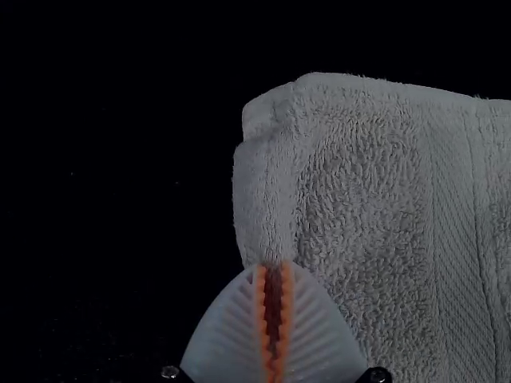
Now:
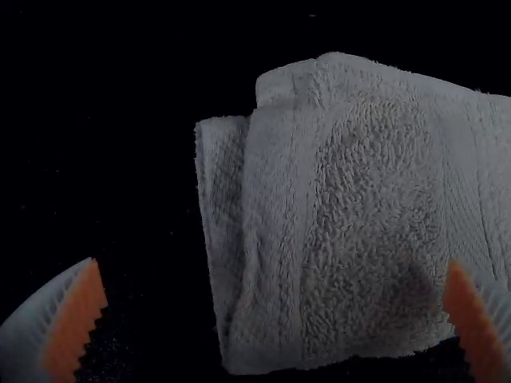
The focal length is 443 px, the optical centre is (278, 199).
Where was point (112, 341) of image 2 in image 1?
out of view
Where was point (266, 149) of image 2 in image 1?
moved
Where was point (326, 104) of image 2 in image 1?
moved
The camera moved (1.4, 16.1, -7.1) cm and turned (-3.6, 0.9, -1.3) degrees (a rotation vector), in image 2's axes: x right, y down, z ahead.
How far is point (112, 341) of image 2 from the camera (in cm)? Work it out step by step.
In image 1: out of view, so can't triangulate
Depth ≈ 13.6 cm
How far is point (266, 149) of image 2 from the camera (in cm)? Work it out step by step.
In image 1: it moved, so can't triangulate
Depth ≈ 11.1 cm
